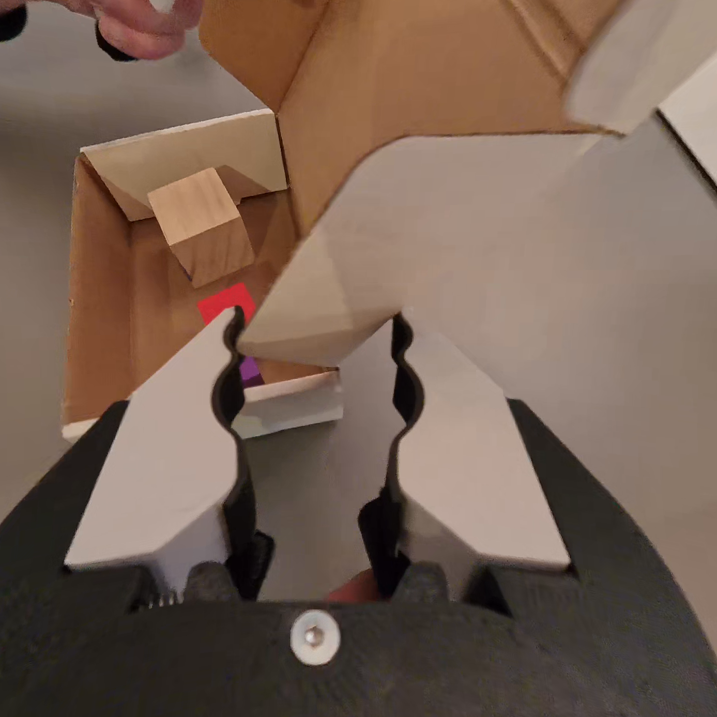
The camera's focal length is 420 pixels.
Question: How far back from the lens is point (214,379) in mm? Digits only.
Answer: 94

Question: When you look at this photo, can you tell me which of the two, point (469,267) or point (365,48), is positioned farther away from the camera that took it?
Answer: point (469,267)

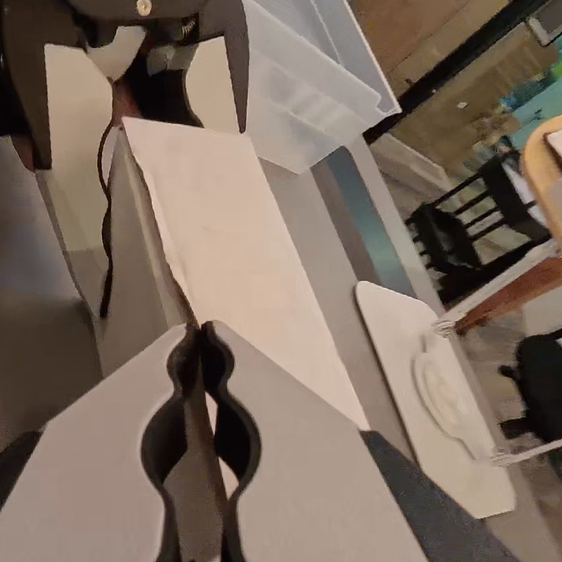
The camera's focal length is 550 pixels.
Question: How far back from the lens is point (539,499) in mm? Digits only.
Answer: 2741

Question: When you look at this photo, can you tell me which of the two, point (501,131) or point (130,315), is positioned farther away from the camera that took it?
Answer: point (501,131)

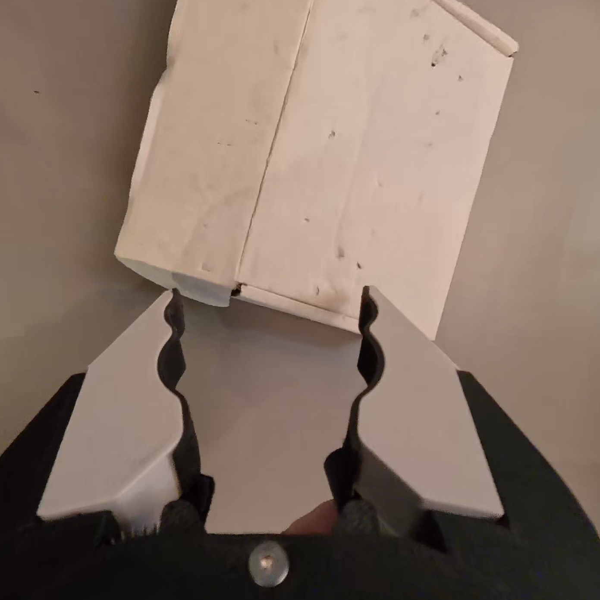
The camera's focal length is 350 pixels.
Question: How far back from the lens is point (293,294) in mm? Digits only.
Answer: 149

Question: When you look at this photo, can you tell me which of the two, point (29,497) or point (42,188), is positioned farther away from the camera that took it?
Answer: point (42,188)

